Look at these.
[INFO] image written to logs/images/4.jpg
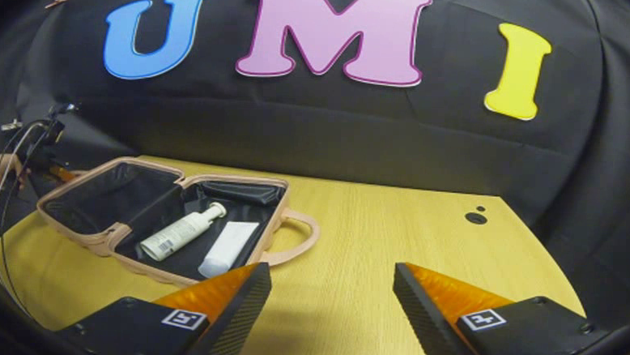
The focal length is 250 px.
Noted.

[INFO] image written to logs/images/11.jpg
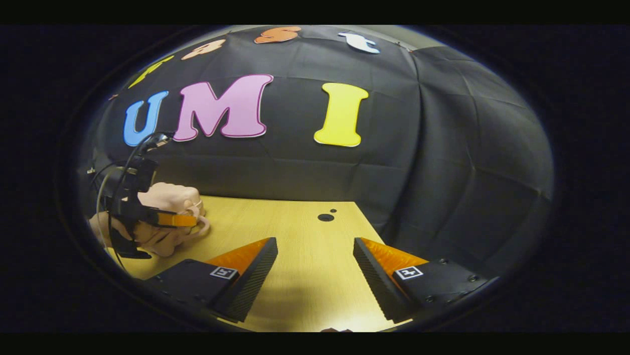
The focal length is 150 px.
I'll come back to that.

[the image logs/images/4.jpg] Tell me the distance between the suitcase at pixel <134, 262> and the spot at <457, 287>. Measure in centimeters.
38.7
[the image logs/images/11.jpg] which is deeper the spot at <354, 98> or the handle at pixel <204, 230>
spot at <354, 98>
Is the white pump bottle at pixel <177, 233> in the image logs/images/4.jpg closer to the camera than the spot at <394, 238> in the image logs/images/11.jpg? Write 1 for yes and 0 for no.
1
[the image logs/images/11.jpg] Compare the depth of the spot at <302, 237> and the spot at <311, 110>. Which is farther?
spot at <311, 110>
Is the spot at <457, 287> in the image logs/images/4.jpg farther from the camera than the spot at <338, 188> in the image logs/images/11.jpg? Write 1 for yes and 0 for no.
0
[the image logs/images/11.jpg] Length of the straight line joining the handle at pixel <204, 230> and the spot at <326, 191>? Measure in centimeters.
46.0
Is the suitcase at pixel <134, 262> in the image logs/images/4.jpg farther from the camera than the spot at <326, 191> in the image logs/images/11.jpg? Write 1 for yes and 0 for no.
0
